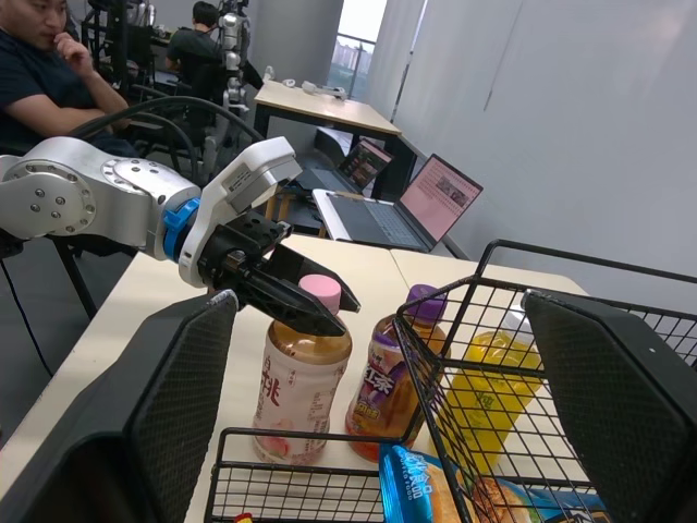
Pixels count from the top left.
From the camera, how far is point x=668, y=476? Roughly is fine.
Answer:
Approx. 6 centimetres.
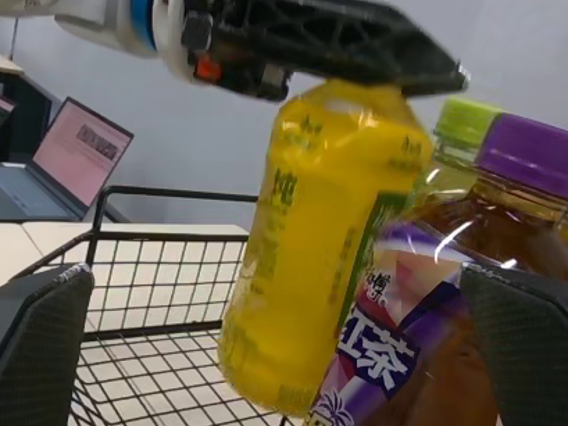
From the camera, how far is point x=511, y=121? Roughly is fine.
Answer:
Approx. 15 centimetres.
